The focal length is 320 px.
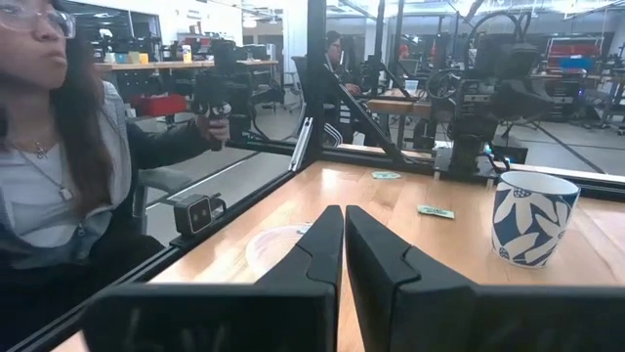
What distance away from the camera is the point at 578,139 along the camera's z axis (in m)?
4.532

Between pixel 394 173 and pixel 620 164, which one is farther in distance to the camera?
pixel 620 164

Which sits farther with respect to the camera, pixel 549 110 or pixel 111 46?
pixel 111 46

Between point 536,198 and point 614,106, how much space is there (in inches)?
227.88

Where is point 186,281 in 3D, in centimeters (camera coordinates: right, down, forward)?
(-14.8, 12.3, 36.9)

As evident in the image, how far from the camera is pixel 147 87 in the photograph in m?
3.646

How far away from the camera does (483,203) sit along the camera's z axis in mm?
589

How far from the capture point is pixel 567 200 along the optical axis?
35.7cm

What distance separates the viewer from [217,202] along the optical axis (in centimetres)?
50.2

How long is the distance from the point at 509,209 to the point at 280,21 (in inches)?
191.75

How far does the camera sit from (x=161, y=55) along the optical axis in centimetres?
372.6

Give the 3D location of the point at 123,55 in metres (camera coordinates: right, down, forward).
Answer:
(-1.948, -1.249, 3.236)

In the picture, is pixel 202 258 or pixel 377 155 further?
pixel 377 155

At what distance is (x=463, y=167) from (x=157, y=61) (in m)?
3.784

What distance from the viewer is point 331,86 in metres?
0.782

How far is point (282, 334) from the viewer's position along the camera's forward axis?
0.116 ft

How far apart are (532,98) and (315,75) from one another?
463 millimetres
